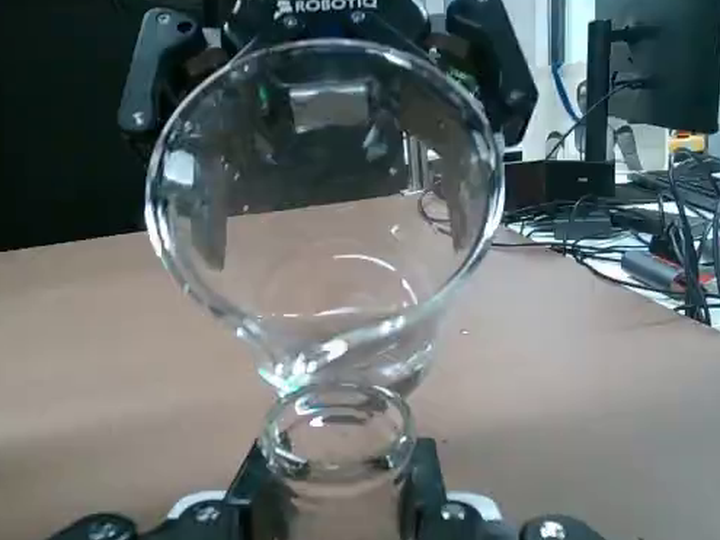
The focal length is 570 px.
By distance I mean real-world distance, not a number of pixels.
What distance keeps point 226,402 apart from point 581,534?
1.411 feet

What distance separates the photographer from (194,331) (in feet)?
2.172

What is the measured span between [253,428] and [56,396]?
22.1 cm

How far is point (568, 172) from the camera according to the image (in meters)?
0.950

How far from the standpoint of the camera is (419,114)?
0.181 m

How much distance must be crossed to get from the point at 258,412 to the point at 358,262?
0.320m

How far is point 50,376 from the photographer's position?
58.6cm

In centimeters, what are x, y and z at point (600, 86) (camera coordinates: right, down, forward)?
(46.1, -35.2, 106.3)

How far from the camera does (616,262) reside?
734 mm

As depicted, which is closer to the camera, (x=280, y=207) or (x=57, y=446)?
(x=280, y=207)

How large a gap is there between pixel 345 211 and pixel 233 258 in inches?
1.58

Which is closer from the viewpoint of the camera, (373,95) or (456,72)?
(373,95)

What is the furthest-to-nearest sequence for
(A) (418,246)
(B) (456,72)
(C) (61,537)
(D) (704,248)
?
(D) (704,248) > (B) (456,72) > (A) (418,246) > (C) (61,537)

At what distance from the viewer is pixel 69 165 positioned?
3.862 feet

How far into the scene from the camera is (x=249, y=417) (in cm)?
46.8

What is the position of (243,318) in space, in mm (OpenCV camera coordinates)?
(-33, 14, 162)

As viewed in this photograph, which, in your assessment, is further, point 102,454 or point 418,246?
point 102,454

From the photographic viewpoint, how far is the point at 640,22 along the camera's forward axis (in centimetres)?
99.3

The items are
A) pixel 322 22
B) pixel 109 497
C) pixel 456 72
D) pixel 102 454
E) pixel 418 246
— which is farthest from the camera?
pixel 102 454

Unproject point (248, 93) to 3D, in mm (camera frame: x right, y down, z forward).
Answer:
(-37, -58, 186)

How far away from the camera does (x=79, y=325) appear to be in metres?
0.721

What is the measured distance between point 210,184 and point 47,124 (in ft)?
3.799

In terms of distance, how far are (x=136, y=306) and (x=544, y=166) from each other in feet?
2.183
